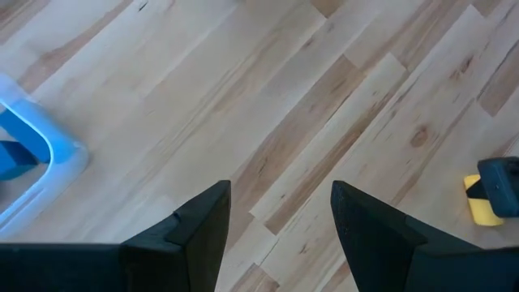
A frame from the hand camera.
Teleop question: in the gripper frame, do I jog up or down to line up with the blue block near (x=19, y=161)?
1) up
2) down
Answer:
2
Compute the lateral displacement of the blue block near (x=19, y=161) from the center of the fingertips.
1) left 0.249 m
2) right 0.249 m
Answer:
1
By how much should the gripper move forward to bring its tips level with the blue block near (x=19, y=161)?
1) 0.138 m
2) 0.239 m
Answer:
1
